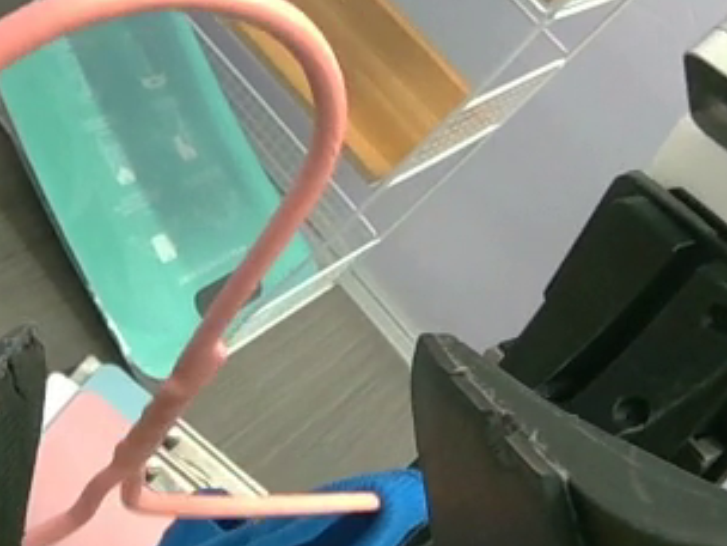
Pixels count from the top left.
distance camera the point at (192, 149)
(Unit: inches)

32.5 in or so.

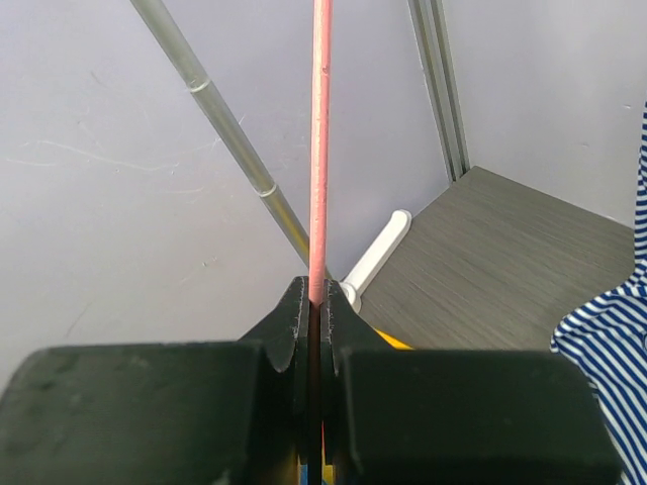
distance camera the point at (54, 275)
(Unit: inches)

16.8 in or so.

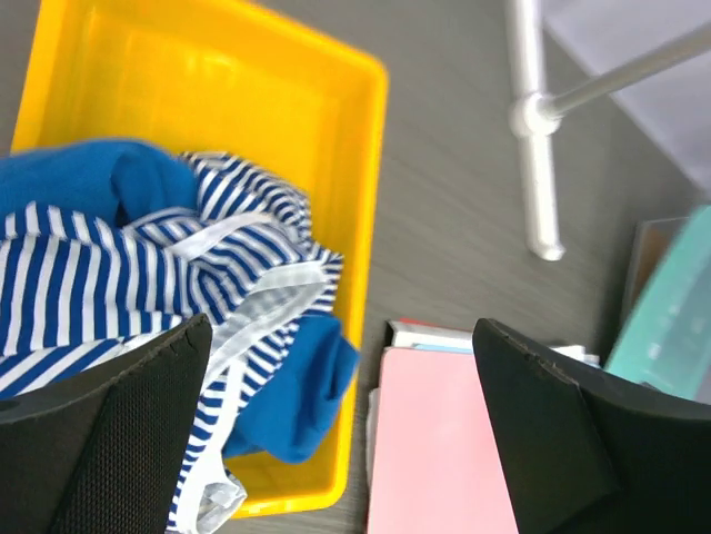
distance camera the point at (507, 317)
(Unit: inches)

20.9 in or so.

